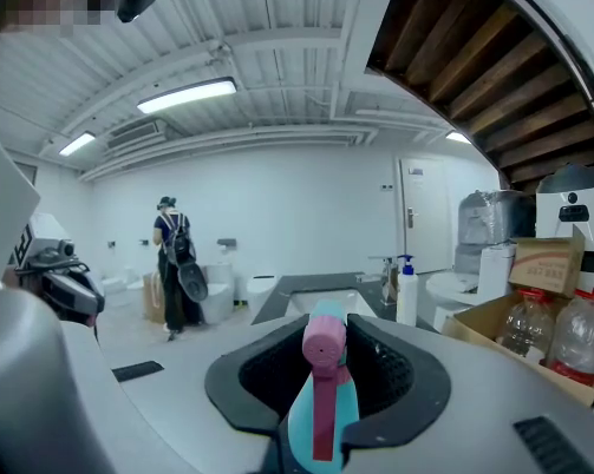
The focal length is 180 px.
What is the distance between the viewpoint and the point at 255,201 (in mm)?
2700

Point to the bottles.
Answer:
(523, 335)

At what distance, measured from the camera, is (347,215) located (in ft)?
8.471

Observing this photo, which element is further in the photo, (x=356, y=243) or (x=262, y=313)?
(x=356, y=243)

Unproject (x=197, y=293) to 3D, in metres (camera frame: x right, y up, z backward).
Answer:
(-1.169, -0.649, -1.979)

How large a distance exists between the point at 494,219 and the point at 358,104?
2.112 m

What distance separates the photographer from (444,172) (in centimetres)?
238.1

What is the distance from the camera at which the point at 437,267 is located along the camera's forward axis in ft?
8.010

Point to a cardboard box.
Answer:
(548, 265)

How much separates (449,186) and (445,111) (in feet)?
5.867

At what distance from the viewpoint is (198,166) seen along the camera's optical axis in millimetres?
2765

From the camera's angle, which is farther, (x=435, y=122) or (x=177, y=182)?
(x=177, y=182)

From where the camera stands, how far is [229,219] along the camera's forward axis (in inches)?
108.11

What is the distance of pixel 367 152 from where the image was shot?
252.6 centimetres

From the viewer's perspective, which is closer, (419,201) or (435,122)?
(435,122)

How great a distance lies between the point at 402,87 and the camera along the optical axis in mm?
1212

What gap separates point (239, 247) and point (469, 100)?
3.294m

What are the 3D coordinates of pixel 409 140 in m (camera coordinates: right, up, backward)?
(1.885, 1.684, -2.447)

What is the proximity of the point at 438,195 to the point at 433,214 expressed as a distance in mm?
362
